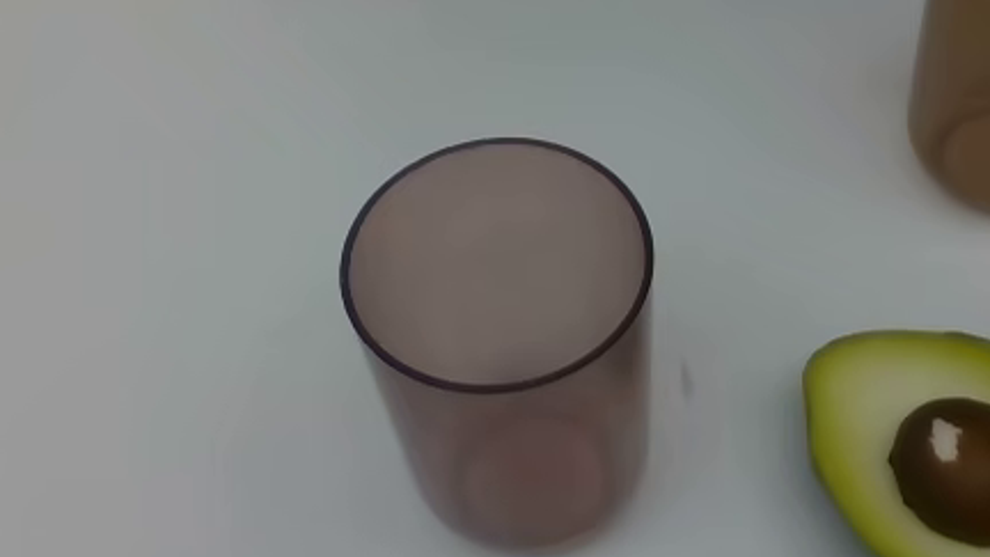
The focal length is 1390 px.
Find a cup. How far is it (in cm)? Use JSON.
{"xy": [500, 260], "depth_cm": 37.1}
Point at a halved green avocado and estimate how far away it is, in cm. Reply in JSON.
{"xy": [975, 466], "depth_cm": 34.0}
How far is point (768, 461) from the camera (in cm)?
39.5
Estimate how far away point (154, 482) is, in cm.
40.3
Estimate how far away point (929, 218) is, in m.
0.44
